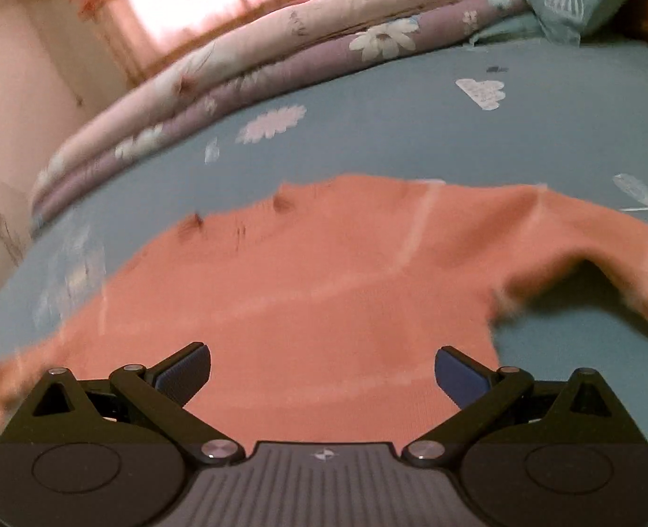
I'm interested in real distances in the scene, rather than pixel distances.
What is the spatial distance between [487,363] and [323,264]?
0.161 meters

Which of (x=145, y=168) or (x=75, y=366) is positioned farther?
(x=145, y=168)

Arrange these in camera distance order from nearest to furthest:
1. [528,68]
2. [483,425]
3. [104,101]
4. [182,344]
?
[483,425]
[182,344]
[528,68]
[104,101]

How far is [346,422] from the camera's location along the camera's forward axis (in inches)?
7.72

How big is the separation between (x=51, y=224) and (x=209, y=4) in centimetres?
165.4

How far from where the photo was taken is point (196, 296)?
337mm

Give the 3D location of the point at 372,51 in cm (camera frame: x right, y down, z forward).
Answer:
(10.6, -47.0, 67.3)

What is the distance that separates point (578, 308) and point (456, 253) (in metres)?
0.100

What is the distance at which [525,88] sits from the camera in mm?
407

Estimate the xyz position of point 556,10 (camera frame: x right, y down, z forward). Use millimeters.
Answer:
(477, -521, 456)

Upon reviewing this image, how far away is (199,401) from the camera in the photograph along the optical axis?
0.244 meters

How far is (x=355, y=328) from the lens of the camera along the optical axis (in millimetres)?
241

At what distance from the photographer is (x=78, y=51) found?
1.717m

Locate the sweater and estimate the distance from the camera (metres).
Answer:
(336,296), 0.268 metres

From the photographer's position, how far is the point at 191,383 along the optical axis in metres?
0.111

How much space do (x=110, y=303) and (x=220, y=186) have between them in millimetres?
240

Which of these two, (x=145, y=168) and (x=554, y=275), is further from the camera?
(x=145, y=168)

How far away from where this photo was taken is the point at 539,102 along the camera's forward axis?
36.9 cm
